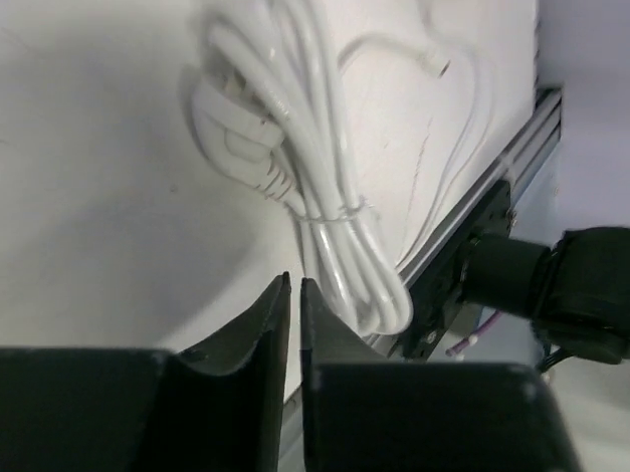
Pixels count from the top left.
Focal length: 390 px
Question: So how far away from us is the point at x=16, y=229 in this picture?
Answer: approximately 4.3 in

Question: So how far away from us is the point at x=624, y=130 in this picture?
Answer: approximately 18.2 in

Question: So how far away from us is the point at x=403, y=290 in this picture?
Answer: approximately 7.8 in

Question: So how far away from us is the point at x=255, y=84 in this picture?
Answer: approximately 5.0 in

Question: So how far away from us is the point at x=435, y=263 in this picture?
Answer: approximately 11.8 in

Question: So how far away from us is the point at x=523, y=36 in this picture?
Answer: approximately 14.1 in

